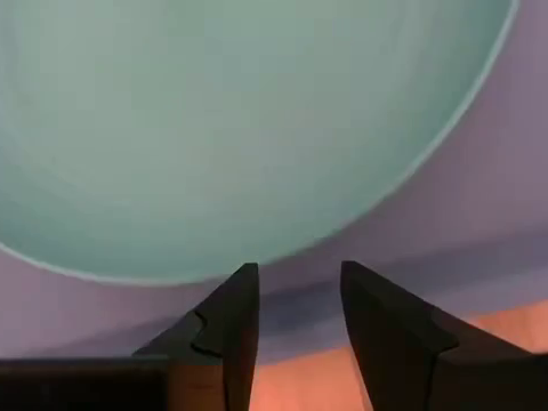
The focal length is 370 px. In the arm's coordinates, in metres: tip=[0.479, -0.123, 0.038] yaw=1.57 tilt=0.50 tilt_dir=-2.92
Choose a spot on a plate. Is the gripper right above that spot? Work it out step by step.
Plate: pixel (153, 138)
Spot straight below the gripper: (299, 271)
Error right in the image ≈ -0.059 m
Error up in the image ≈ 0.054 m
Image right, in the arm's axes = (cos(yaw), sin(yaw)) = (cos(1.57), sin(1.57)) = (0.001, 1.000)
Image up, in the arm's axes = (-sin(yaw), cos(yaw)) = (-1.000, 0.001)
Move = error right × image right + error up × image up = -0.059 × (0.001, 1.000) + 0.054 × (-1.000, 0.001) = (-0.054, -0.059) m
Goal = tip + move = (0.479, -0.123) + (-0.054, -0.059) = (0.425, -0.182) m
Distance to move = √((-0.054)² + (-0.059)²) = 0.080 m
Lined up (within 0.02 m)? 0.080 ≥ 0.02, so no
